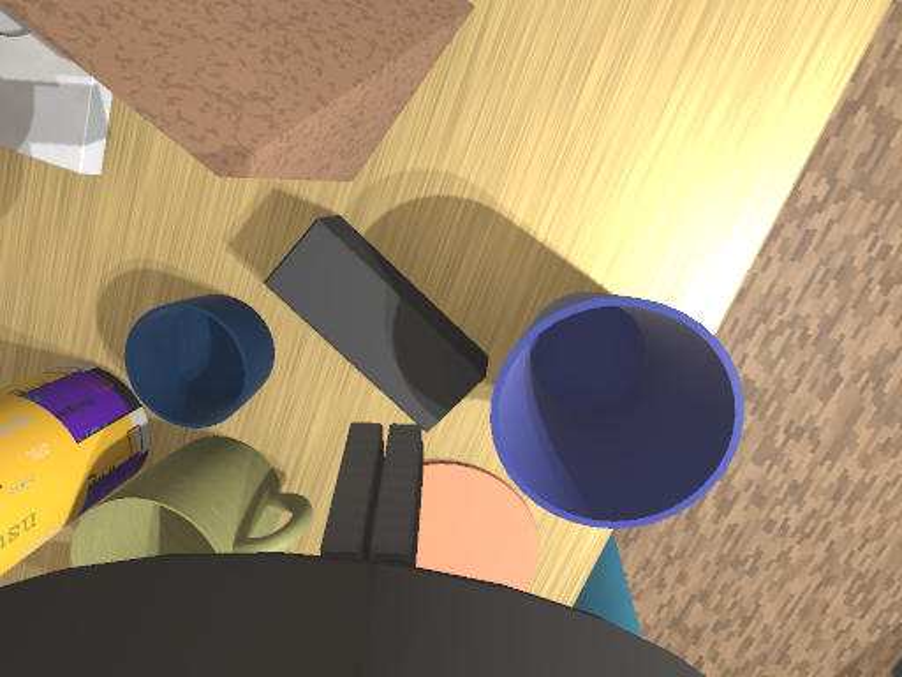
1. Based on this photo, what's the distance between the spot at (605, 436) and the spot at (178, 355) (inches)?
8.7
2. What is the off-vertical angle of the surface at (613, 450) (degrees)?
9
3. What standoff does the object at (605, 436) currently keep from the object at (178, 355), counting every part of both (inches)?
4.8
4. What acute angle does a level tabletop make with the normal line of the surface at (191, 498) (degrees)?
0
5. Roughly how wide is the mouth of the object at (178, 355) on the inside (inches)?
2.3
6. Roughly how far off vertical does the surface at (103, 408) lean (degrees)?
0
